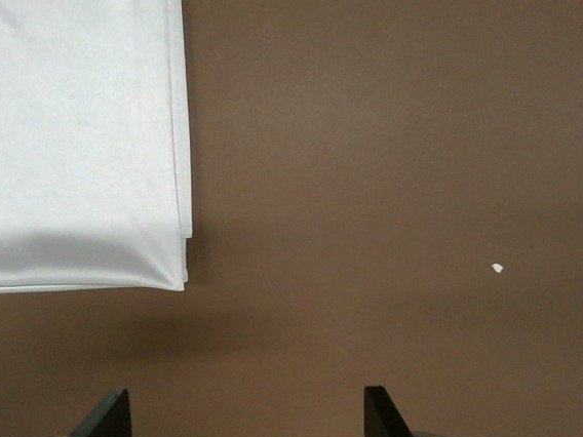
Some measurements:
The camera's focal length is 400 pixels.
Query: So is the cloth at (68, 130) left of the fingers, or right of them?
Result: Left
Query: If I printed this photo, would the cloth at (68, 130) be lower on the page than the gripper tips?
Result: No
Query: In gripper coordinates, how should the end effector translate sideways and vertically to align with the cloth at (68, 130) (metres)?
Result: Left: 0.148 metres, up: 0.133 metres
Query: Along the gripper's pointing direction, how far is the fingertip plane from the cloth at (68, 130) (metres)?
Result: 0.160 metres
